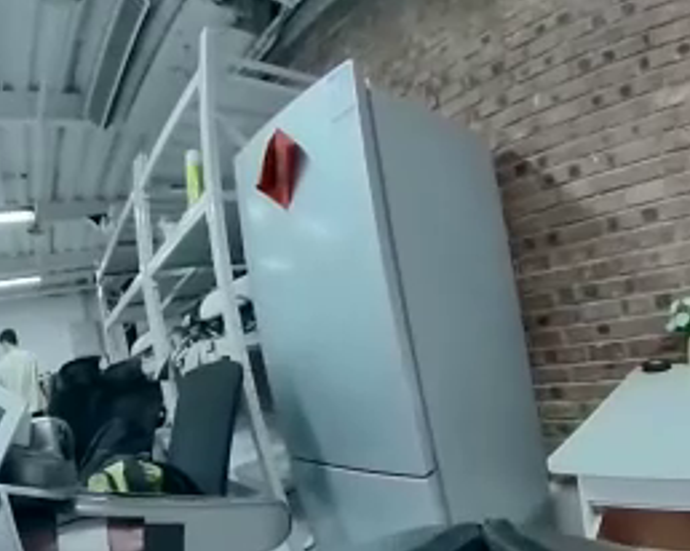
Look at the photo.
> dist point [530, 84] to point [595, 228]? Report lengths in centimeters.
48.4 cm
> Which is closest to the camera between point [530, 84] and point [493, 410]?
point [493, 410]
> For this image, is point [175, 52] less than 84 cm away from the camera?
nope
